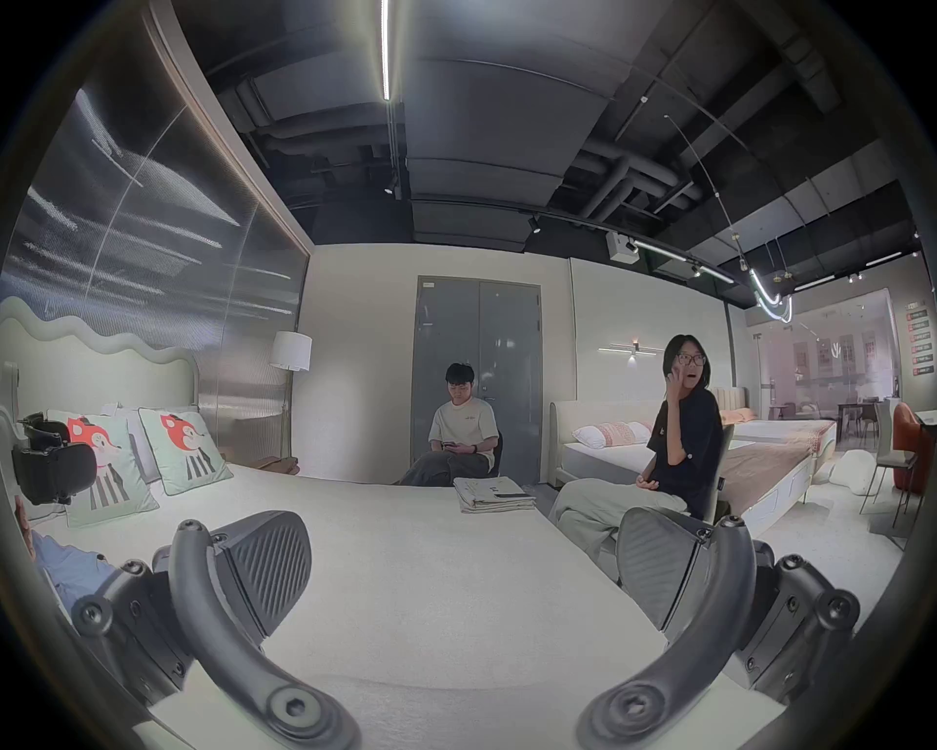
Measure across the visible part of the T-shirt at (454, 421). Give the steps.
Real span: about 44.9 cm
Edge pixels: (433, 421), (495, 421)
Span in the image = 495 - 433 = 62 px
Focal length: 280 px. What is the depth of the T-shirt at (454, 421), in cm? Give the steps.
Distance from the camera = focal length * real span / span in the image = 280 * 44.9 / 62 = 202.8 cm
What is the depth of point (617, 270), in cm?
331.6
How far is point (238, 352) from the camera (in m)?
1.728
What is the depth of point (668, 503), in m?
0.793
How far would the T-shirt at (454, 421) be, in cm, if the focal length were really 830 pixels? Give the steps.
Distance from the camera = focal length * real span / span in the image = 830 * 44.9 / 62 = 601.1 cm
